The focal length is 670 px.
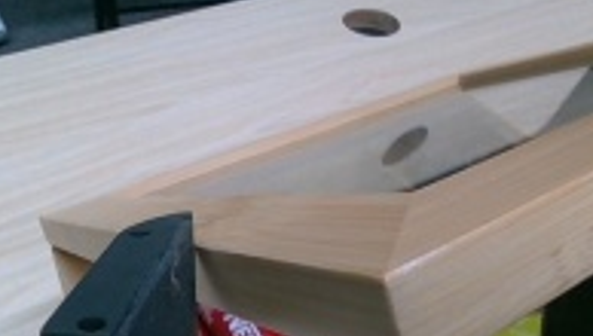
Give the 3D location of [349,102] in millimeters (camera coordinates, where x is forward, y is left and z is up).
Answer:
(490, -39, 47)

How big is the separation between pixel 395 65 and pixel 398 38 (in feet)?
0.151

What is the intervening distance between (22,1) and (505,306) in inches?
81.21

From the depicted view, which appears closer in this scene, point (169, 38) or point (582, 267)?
point (582, 267)

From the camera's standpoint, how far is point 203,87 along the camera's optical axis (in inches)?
19.32

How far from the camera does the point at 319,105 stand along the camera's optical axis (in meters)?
0.483

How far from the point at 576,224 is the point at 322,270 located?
0.032 m

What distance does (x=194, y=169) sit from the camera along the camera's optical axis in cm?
29.3

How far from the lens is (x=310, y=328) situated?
8.5cm

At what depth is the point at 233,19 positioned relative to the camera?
1.880 feet

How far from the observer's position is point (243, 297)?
9.8 centimetres

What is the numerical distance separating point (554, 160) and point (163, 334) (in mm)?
58

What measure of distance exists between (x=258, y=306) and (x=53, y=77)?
17.06 inches

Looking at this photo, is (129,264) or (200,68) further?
(200,68)

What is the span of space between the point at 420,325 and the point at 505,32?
0.564 m

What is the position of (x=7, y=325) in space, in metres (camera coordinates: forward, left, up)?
(0.318, 0.139, -0.076)

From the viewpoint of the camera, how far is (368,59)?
21.20 inches

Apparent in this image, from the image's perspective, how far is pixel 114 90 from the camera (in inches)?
18.90

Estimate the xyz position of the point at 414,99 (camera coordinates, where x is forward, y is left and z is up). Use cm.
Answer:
(34.2, -6.0, 3.5)

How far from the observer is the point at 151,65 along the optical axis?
1.673 ft

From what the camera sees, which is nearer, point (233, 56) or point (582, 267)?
point (582, 267)
